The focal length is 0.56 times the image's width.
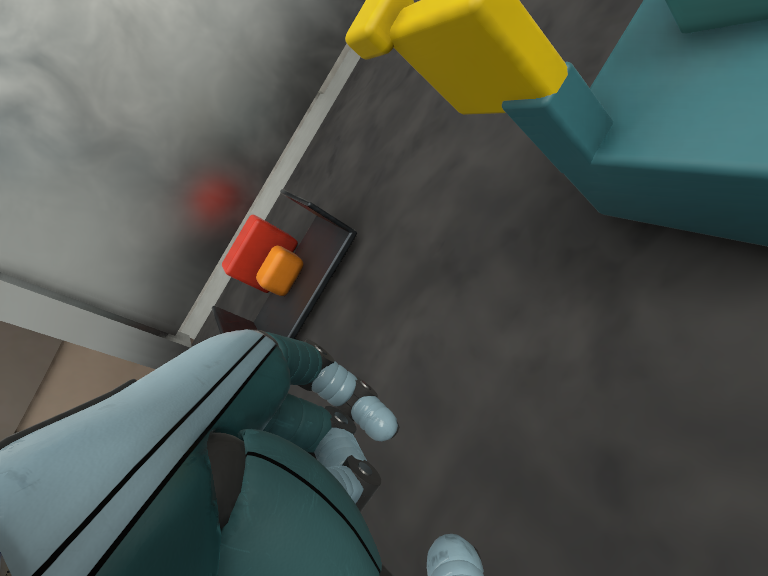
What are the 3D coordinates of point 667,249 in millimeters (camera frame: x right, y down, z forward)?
(101, -14, 157)

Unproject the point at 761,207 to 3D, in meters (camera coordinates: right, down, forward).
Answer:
(0.097, -0.021, 0.113)

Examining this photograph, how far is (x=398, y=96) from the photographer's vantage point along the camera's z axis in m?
0.398

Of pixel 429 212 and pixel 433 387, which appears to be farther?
pixel 429 212

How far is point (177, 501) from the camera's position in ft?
0.198

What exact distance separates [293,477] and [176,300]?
521 millimetres

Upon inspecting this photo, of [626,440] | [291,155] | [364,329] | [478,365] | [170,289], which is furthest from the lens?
[291,155]

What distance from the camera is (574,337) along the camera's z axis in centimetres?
17.0

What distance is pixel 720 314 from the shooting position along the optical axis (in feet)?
0.448

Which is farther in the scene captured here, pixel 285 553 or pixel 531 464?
pixel 531 464

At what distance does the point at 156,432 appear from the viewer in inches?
2.64

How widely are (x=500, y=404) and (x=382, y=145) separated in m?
0.265

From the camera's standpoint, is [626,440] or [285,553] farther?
[626,440]

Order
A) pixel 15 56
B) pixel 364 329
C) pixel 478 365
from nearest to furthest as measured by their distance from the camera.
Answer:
pixel 478 365 < pixel 364 329 < pixel 15 56

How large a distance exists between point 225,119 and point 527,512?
0.497 m

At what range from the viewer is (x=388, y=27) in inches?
5.66

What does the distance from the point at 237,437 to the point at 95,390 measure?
3.944 ft

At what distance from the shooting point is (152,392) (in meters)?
0.077

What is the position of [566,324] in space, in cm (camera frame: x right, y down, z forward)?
(7.2, 1.4, 17.5)

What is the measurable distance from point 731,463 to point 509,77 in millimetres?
123

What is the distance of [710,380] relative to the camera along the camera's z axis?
0.131 m

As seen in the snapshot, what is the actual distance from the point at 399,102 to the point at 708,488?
0.356 meters

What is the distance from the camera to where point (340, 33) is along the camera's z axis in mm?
529
